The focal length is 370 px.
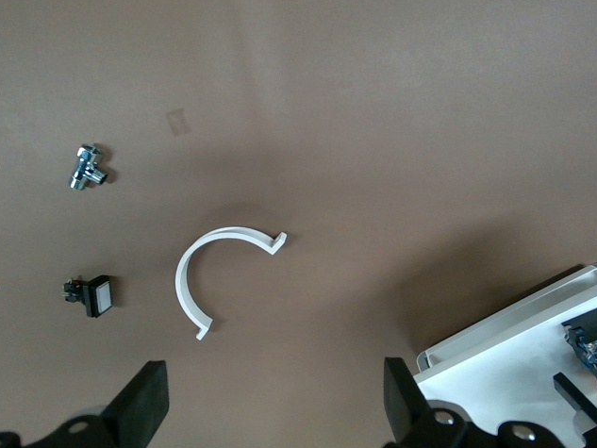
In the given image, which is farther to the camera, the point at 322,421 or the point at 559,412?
the point at 322,421

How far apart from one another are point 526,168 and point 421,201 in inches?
5.25

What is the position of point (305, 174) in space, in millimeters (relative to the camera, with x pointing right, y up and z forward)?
(8, 63, 461)

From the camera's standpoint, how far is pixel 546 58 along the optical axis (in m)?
0.41

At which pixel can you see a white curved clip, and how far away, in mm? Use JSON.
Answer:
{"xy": [184, 263], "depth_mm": 491}

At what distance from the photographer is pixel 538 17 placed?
0.40m

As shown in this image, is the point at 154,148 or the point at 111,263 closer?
the point at 154,148

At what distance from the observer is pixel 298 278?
19.91 inches

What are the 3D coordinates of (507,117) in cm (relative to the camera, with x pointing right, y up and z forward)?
(24.9, 12.7, 43.0)

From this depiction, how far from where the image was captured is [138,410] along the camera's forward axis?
0.12 m

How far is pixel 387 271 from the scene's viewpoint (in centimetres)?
49.7

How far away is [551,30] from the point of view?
40.1cm

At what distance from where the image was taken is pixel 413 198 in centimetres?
46.5

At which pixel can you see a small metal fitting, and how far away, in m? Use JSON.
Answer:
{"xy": [89, 167], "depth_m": 0.456}

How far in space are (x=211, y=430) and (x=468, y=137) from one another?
587mm

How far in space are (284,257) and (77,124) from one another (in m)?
0.31

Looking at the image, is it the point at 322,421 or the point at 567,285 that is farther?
the point at 322,421

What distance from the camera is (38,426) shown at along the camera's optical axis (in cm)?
60.6

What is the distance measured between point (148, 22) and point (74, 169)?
7.86 inches
